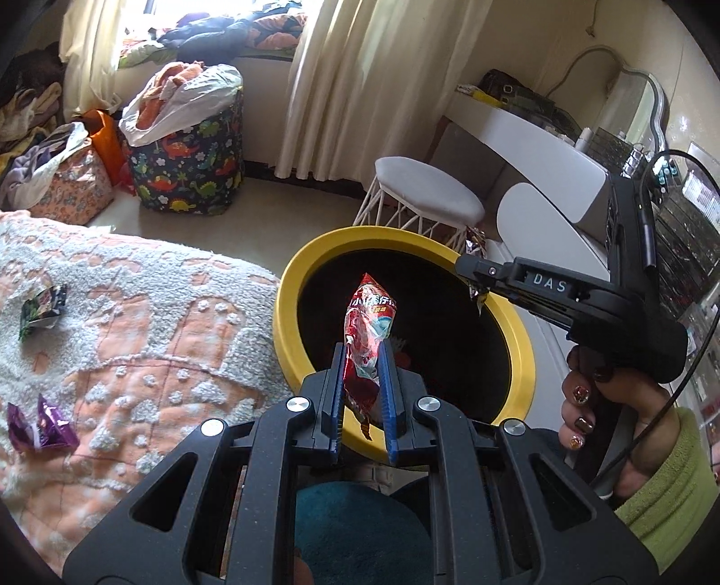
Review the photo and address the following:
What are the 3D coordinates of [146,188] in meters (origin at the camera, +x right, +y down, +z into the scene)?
(-0.872, -0.402, 0.832)

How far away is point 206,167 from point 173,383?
0.971 metres

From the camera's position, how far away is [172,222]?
94.5 centimetres

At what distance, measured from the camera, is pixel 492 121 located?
2.379 feet

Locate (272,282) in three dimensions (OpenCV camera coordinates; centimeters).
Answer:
(-9.5, -0.5, 29.5)

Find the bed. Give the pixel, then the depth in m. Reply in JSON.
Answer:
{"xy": [135, 315], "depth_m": 0.182}

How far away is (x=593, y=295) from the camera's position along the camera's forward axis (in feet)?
0.328

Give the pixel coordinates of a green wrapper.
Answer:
(41,311)

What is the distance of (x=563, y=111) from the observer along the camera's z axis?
2.693 ft

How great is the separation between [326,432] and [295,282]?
0.575 feet

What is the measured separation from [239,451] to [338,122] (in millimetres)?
1229

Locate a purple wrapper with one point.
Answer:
[43,425]

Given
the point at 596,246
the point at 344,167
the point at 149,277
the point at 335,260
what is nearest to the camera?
the point at 149,277

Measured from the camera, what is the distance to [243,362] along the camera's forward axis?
0.201 metres

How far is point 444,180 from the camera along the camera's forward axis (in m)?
0.804

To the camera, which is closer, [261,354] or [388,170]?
[261,354]

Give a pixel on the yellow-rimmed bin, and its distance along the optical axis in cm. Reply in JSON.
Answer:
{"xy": [288, 324], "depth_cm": 20.2}

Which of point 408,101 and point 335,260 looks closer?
point 335,260

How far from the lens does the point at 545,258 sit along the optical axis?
1.668ft

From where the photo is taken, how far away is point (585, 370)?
0.123m

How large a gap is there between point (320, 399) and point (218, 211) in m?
1.183
